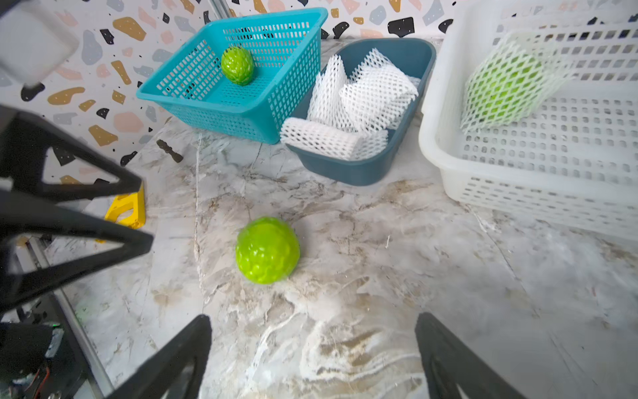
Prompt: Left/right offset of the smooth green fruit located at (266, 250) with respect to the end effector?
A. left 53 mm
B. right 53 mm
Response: A.

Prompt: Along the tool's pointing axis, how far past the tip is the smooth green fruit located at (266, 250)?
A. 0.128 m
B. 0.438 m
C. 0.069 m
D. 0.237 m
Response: A.

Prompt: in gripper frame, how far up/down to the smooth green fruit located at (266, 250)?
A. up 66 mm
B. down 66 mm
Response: B.

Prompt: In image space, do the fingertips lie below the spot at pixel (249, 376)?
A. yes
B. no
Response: B.

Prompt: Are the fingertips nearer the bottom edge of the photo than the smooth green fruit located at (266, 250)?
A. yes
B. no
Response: A.

